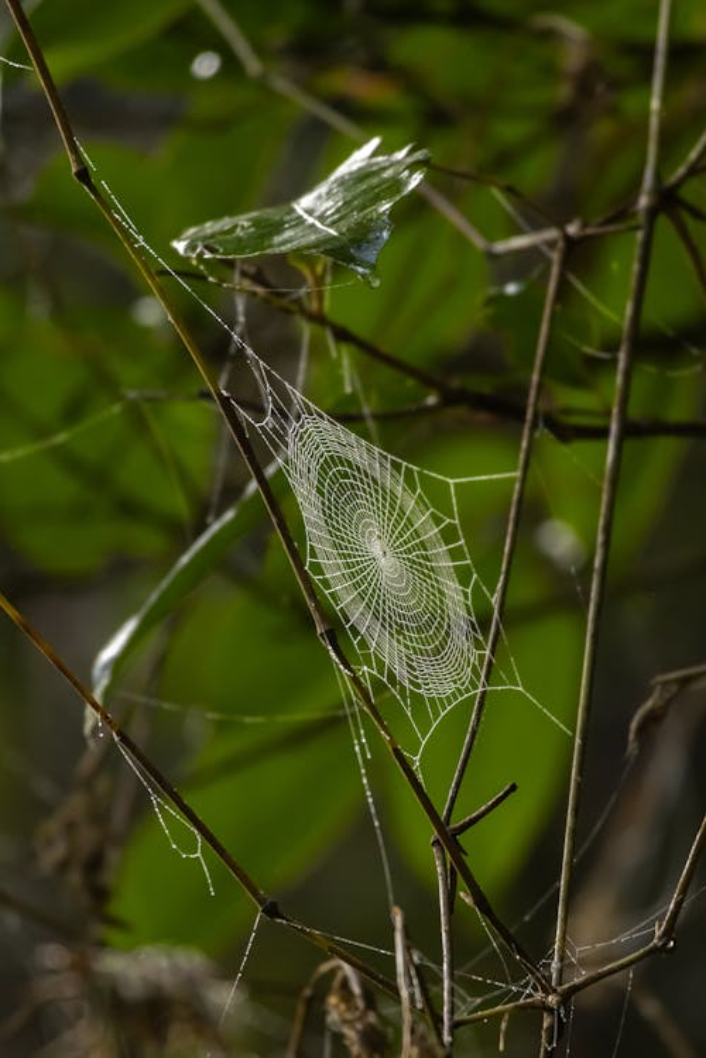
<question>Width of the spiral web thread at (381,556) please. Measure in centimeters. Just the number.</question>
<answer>5.7</answer>
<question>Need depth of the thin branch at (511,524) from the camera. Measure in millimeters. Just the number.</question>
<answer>491</answer>
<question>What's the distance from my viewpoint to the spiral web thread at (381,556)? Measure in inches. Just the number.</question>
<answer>24.1</answer>
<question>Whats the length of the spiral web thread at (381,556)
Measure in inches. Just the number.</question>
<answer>4.9</answer>
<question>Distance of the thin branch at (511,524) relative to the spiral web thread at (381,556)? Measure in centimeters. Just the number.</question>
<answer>12.6</answer>
